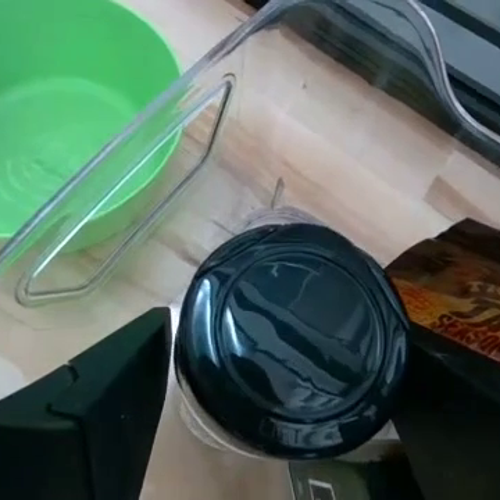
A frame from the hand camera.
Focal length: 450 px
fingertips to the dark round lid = 29 mm
